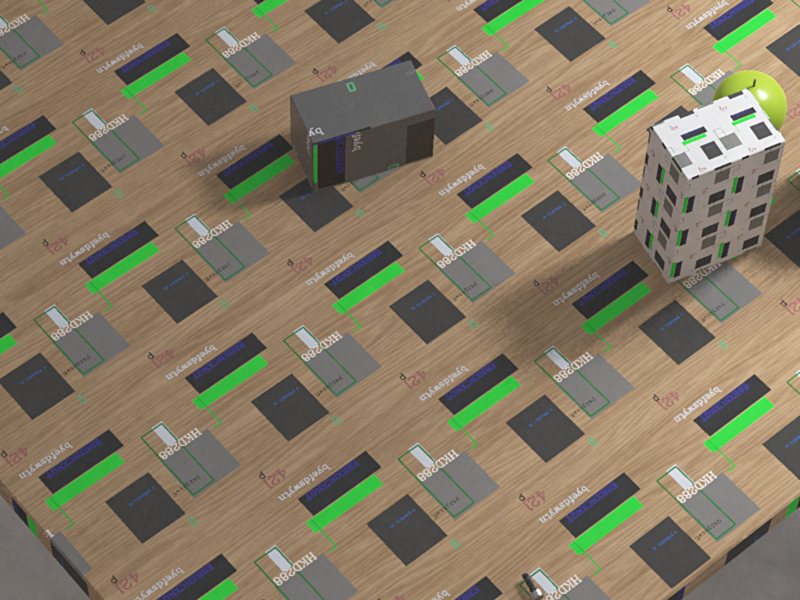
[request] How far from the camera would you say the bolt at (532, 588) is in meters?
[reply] I'd say 2.22 m.
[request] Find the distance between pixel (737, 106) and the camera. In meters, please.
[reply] The camera is 2.32 m from pixel (737, 106).
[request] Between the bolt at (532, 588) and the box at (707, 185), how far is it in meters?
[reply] Estimated: 0.39 m.
